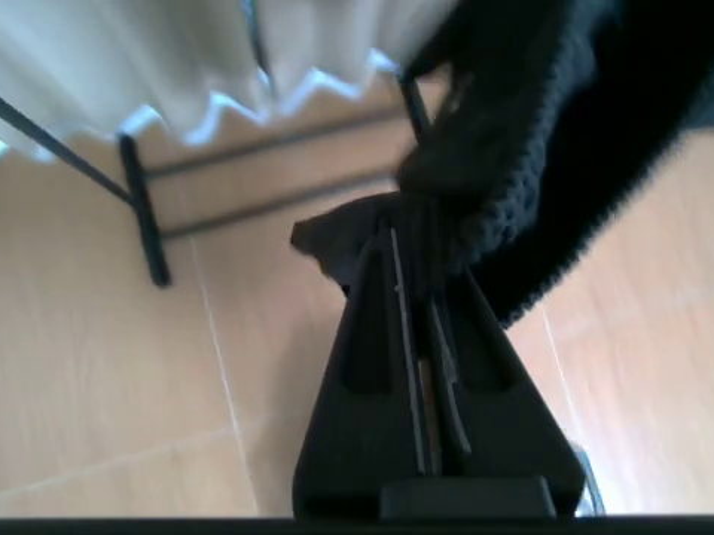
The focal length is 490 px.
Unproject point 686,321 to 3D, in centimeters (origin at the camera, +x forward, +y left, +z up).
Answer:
(131.2, -91.2, -15.1)

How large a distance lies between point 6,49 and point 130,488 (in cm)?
97.5

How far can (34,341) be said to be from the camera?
47.77 inches

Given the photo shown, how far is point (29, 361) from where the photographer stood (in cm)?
120.4

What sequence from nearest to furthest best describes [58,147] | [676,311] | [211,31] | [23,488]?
[58,147]
[211,31]
[23,488]
[676,311]

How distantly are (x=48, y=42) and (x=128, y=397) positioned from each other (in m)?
0.79

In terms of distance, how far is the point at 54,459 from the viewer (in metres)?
1.17

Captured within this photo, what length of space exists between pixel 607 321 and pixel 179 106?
4.048 ft

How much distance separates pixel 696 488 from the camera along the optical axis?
124.2cm

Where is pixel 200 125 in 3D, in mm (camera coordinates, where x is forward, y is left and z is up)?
(1314, 419, 380)

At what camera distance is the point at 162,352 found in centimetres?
122.6

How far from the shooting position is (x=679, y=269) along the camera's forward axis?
4.377 ft

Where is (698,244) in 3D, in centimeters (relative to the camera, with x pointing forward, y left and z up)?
(134.9, -97.2, 6.6)

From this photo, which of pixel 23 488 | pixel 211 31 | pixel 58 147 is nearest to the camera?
pixel 58 147

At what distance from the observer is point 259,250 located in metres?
1.28

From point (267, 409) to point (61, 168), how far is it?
2.698ft

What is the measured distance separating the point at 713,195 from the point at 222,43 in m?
1.39

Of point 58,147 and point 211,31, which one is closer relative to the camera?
point 58,147

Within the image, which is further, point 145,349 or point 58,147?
point 145,349

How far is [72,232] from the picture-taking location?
126.4 cm

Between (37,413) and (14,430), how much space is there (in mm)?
62

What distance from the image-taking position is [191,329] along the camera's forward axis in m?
1.24

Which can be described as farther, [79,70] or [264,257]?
[264,257]
